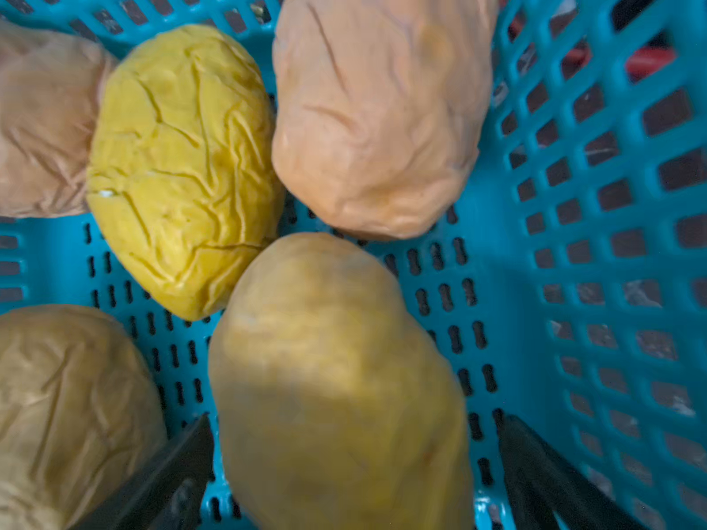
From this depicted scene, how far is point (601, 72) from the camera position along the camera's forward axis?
65 mm

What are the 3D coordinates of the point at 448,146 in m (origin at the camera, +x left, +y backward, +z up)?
(-0.022, -0.070, 0.026)

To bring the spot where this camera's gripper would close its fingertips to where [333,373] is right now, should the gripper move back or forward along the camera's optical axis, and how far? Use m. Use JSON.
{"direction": "back", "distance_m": 0.033}

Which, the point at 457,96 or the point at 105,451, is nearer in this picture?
the point at 457,96

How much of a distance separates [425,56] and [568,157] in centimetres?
4.5

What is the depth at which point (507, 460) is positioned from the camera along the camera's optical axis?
0.301 feet

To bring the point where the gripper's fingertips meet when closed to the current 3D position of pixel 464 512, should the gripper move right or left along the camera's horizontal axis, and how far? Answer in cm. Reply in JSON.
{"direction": "right", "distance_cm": 2.6}

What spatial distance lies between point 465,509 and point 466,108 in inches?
3.54

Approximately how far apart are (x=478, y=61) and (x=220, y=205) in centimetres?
7.5

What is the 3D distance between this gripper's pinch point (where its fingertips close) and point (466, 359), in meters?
0.05

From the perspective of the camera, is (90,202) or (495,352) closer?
(90,202)

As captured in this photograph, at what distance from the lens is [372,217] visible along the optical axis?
0.258ft

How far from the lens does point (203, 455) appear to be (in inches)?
3.59

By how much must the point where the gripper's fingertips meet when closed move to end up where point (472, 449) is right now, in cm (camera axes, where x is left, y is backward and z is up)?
(-4.3, -1.5, -1.4)

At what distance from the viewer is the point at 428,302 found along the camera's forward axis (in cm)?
11.6

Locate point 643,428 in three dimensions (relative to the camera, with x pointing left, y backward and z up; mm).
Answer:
(-70, -72, -37)

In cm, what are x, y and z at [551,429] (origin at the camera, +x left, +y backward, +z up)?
(-6.9, -10.4, -5.3)

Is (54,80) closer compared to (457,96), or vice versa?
(457,96)

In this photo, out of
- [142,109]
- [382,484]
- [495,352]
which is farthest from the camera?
[495,352]

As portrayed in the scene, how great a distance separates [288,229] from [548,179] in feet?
0.30

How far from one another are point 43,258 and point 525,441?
201 millimetres

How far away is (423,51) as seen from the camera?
0.07m

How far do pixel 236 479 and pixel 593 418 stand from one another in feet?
0.33

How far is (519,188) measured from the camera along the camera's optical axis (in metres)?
0.10

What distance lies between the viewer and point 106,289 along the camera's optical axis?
137 millimetres

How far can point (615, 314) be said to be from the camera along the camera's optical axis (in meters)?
0.07

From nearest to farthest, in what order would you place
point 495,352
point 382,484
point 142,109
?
1. point 382,484
2. point 142,109
3. point 495,352
